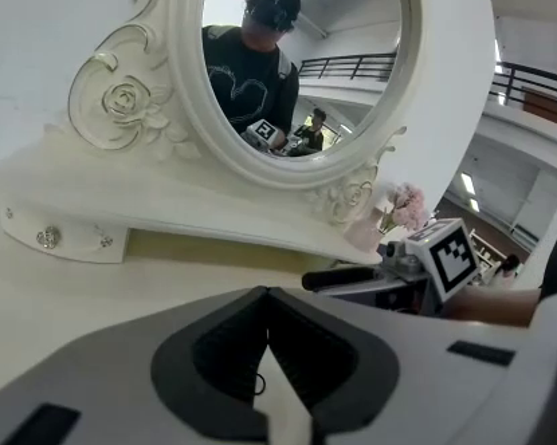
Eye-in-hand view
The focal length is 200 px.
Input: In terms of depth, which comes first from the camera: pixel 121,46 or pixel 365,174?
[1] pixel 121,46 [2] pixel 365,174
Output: 1
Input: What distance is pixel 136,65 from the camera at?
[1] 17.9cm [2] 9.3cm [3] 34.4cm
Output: 1
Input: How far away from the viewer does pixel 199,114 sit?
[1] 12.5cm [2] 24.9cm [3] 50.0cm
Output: 2
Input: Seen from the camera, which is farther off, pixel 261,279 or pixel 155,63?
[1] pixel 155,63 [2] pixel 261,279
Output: 2
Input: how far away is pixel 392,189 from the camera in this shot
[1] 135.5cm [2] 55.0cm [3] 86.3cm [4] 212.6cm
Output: 2
